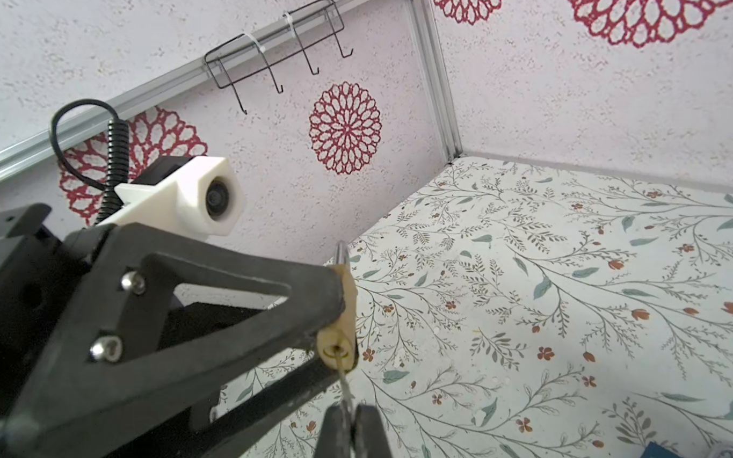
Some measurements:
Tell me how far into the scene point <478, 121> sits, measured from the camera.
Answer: 0.798 m
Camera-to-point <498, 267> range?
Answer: 0.518 m
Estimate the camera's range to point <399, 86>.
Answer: 0.777 m
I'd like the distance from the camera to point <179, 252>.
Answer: 0.119 m
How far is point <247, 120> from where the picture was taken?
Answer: 0.617 m
